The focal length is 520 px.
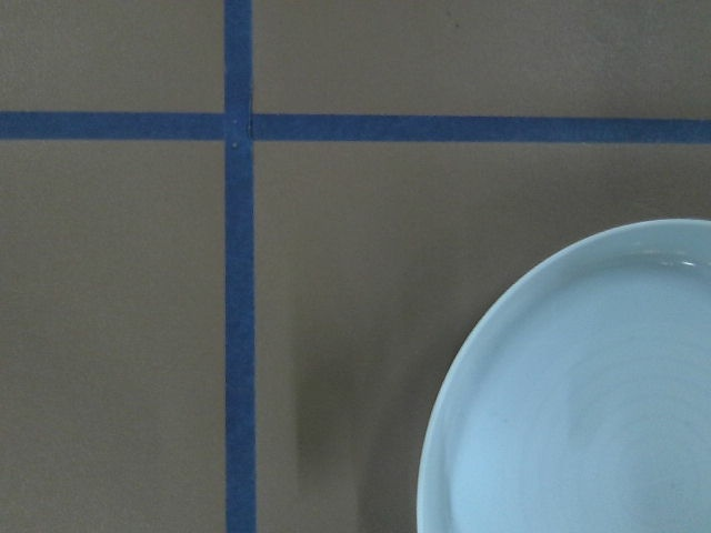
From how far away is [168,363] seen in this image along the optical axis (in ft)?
0.599

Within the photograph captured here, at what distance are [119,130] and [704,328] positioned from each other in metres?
0.228

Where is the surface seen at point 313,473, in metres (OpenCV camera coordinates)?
(-0.015, 0.070, 0.185)

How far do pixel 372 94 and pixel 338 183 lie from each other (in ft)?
0.120

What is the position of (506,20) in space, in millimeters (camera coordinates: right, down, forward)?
(59, -100, 204)

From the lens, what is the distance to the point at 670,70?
209mm

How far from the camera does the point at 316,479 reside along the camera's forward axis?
0.185m

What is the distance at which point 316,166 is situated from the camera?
0.633 feet

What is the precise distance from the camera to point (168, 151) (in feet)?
0.617

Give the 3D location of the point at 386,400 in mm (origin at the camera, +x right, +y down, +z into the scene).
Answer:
(11, 45, 189)

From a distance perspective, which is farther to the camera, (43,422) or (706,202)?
(706,202)

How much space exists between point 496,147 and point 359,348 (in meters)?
0.092

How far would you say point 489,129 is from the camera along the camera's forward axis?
0.200m

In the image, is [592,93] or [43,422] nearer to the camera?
[43,422]

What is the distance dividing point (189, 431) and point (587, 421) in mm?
143

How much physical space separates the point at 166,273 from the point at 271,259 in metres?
0.037

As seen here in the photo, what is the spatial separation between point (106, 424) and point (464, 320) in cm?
13.2

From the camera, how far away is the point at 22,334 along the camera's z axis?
179 millimetres

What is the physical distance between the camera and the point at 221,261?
0.614 ft

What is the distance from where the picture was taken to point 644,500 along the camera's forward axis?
0.191 meters
